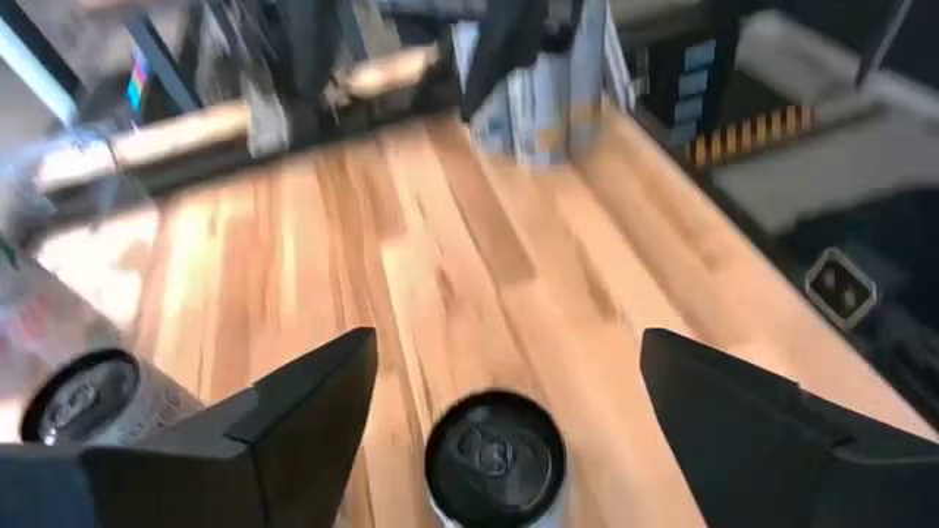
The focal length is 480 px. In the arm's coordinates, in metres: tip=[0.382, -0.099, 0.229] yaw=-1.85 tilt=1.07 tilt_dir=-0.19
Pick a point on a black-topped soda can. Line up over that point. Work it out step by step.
Black-topped soda can: pixel (493, 455)
Spot straight below the gripper: (541, 469)
Error right in the picture: about -0.017 m
Error up in the picture: about 0.005 m
Picture right, in the arm's axes = (cos(yaw), sin(yaw)) = (cos(-1.85), sin(-1.85)) = (-0.276, -0.961)
Picture up, in the arm's axes = (-sin(yaw), cos(yaw)) = (0.961, -0.276)
Move = error right * picture right + error up * picture up = -0.017 * (-0.276, -0.961) + 0.005 * (0.961, -0.276) = (0.009, 0.015) m
Goal = tip + move = (0.382, -0.099) + (0.009, 0.015) = (0.391, -0.084) m
Distance to move = sqrt(0.009^2 + 0.015^2) = 0.017 m
Lined up to begin with (within 0.02 m)? 0.017 < 0.02, so yes
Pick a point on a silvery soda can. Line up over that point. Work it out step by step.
Silvery soda can: pixel (109, 401)
Spot straight below the gripper: (541, 469)
Error right in the picture: about -0.200 m
Error up in the picture: about 0.041 m
Picture right, in the arm's axes = (cos(yaw), sin(yaw)) = (cos(-1.85), sin(-1.85)) = (-0.276, -0.961)
Picture up, in the arm's axes = (-sin(yaw), cos(yaw)) = (0.961, -0.276)
Move = error right * picture right + error up * picture up = -0.200 * (-0.276, -0.961) + 0.041 * (0.961, -0.276) = (0.095, 0.181) m
Goal = tip + move = (0.382, -0.099) + (0.095, 0.181) = (0.477, 0.082) m
Distance to move = sqrt(0.095^2 + 0.181^2) = 0.204 m
Lined up to begin with (within 0.02 m)? 0.204 >= 0.02, so no
